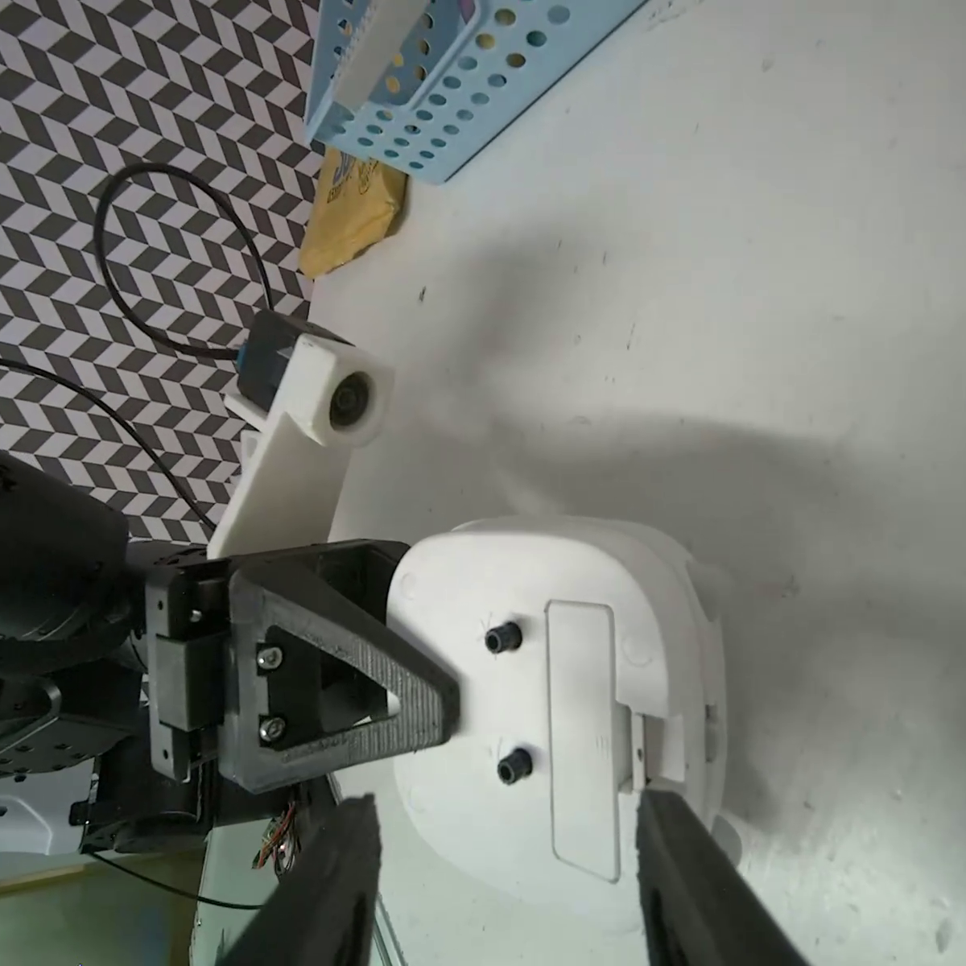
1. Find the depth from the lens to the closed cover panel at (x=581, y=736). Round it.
11 centimetres
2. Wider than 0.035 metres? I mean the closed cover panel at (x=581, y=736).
nope
